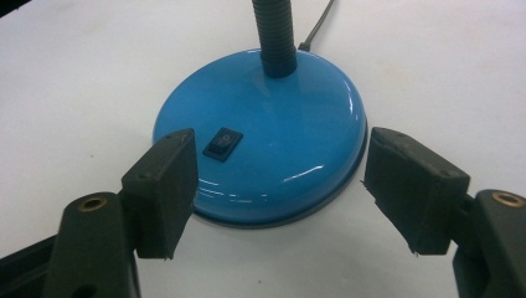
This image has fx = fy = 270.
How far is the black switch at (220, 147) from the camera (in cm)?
16.0
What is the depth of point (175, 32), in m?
0.30
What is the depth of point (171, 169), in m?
0.08
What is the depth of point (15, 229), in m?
0.17
